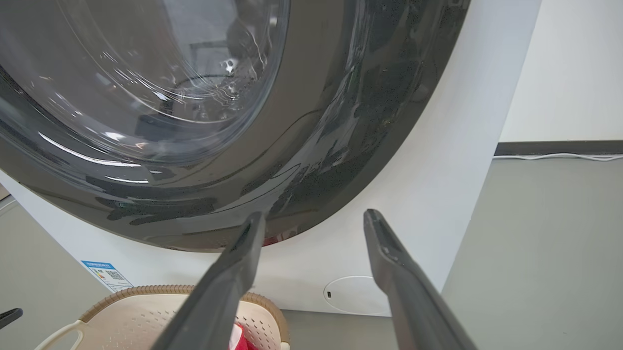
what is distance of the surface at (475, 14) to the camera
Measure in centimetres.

I'd estimate 17.3 centimetres.

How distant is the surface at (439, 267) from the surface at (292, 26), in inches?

13.6 inches or so.

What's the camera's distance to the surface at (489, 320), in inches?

Around 15.4 inches.

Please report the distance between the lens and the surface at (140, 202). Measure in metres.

It's roughly 0.261 metres from the lens.

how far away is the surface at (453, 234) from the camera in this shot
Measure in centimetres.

Looks like 29.9 centimetres.

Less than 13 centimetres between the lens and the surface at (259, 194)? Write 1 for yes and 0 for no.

0

